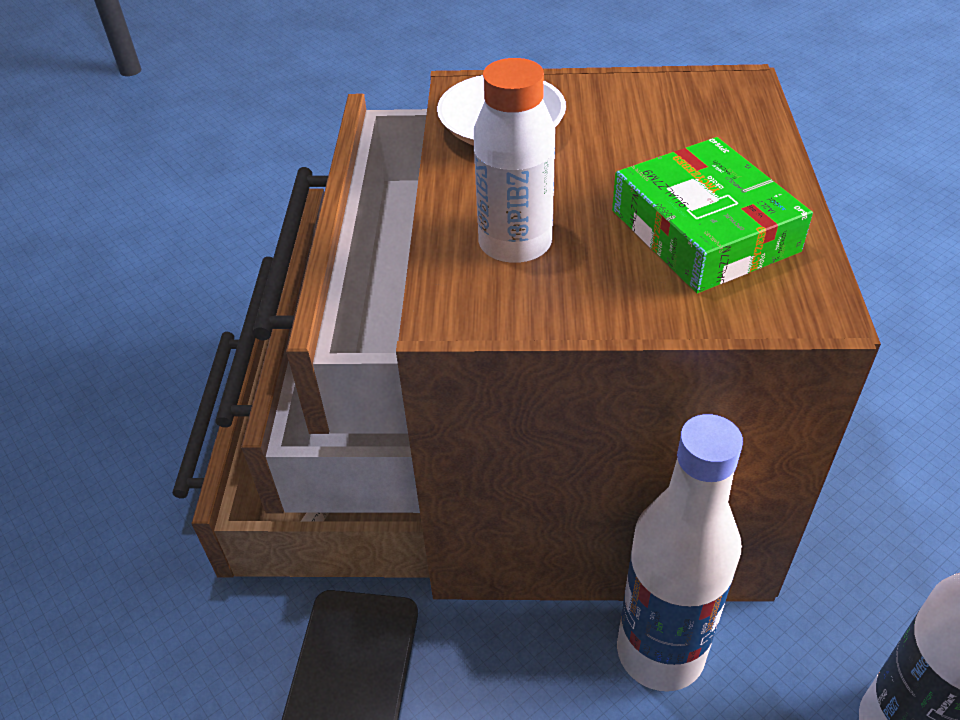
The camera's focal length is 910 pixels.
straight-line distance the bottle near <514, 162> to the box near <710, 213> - 11.2 centimetres
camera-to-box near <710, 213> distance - 48.7 centimetres
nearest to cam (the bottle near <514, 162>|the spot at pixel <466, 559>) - the bottle near <514, 162>
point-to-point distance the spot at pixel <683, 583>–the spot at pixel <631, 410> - 10.0 centimetres
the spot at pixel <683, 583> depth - 49.9 centimetres
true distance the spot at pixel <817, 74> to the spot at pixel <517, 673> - 86.1 centimetres
